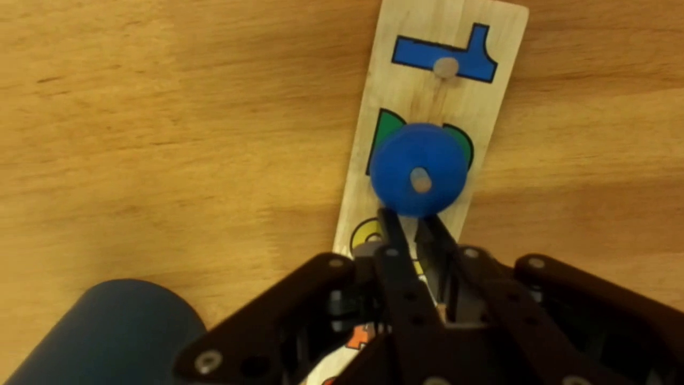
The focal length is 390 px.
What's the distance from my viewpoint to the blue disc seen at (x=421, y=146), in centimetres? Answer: 15.5 centimetres
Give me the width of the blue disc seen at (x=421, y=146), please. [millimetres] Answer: 38 millimetres
